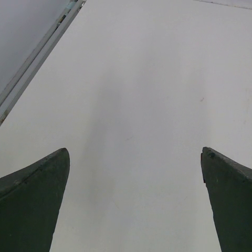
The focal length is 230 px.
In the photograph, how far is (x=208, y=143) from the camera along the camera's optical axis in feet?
0.897

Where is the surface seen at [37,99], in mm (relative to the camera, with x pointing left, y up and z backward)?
(124, 37, -324)

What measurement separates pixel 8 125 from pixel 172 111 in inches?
8.64

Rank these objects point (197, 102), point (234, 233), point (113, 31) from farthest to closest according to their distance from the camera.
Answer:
point (113, 31)
point (197, 102)
point (234, 233)

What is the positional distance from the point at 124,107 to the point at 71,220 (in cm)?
15.4

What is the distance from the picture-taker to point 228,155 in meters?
0.263

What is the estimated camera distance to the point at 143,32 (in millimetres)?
395

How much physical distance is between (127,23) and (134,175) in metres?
0.285

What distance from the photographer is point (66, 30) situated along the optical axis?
1.351 feet

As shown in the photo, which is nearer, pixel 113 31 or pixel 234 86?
pixel 234 86

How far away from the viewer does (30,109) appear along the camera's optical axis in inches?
12.42

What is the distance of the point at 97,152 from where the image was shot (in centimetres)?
27.6

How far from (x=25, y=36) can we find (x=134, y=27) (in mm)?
185

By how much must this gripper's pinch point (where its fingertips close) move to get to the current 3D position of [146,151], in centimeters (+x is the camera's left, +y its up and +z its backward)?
(-1.9, -1.2, -12.4)

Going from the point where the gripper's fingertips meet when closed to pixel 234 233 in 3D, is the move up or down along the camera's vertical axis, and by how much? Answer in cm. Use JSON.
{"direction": "down", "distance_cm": 3.0}

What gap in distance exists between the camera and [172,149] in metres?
0.272

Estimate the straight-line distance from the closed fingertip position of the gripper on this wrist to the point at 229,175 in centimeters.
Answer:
6.3

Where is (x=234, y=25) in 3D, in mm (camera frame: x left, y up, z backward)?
(-195, 181, -396)

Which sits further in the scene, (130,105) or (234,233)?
(130,105)

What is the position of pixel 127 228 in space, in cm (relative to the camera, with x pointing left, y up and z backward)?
(-0.2, -10.4, -22.7)

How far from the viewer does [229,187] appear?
0.339 ft

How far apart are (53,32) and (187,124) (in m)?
0.299

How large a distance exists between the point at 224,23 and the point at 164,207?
0.348 metres

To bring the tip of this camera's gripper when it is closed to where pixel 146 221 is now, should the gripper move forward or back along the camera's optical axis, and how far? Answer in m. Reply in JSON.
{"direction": "forward", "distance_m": 0.080}

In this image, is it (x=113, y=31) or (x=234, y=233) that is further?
(x=113, y=31)

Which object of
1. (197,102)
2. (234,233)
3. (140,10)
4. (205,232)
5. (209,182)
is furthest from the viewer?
(140,10)

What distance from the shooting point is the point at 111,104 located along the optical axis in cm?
31.4
